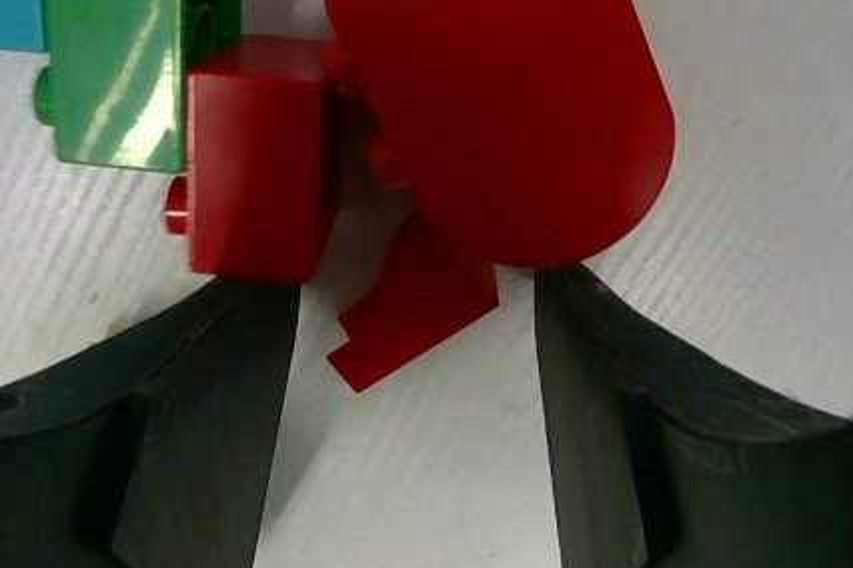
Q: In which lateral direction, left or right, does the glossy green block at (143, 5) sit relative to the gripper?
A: Confirmed: left.
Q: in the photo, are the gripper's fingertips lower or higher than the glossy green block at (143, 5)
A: The gripper's fingertips are lower in the photo.
